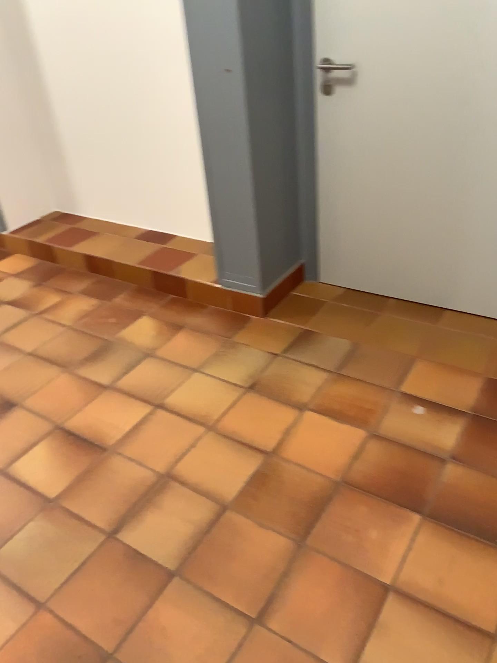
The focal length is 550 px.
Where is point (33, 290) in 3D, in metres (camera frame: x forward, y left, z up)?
(2.98, 1.15, 0.18)

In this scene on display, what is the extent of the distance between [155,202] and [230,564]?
2156mm

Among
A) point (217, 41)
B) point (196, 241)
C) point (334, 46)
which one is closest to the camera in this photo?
point (217, 41)

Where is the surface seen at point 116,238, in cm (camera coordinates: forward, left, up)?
(318, 75, 50)

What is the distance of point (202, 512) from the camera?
64.4 inches

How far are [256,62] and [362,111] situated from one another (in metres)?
0.47

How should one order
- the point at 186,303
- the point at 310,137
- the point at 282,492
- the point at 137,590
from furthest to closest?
1. the point at 186,303
2. the point at 310,137
3. the point at 282,492
4. the point at 137,590

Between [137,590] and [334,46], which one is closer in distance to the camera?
[137,590]

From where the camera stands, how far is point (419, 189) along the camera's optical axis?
7.40ft

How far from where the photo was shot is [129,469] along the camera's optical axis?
181cm

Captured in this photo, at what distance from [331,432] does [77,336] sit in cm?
129

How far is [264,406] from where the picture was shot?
2.03 m

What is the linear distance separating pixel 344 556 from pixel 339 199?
157 cm

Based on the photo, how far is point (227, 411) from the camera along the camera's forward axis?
202cm

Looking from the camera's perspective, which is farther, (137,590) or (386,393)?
(386,393)

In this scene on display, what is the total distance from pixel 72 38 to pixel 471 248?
225 cm

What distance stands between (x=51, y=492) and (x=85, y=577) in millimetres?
353

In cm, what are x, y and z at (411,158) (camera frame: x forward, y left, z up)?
(221, -66, 67)

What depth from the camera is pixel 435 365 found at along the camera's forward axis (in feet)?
7.05

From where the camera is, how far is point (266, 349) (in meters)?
2.33

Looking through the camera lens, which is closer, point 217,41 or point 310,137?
point 217,41

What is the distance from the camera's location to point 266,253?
253 centimetres

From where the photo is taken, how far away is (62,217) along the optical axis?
11.6 ft
